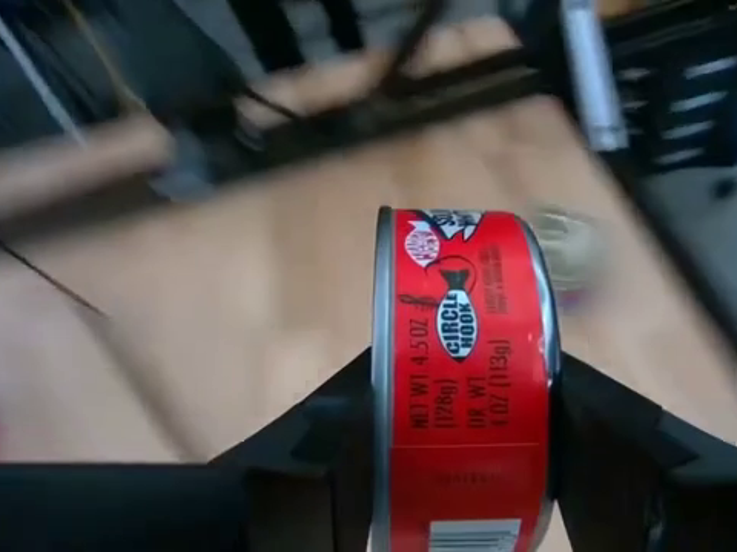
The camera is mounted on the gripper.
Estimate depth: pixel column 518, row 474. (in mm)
83 millimeters
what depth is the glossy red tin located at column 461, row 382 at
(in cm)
8.2 centimeters
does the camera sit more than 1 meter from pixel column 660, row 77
no
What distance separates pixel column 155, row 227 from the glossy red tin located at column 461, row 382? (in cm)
53.6 centimeters
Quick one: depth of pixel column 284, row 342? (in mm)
430 millimeters
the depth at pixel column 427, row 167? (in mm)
501 millimeters
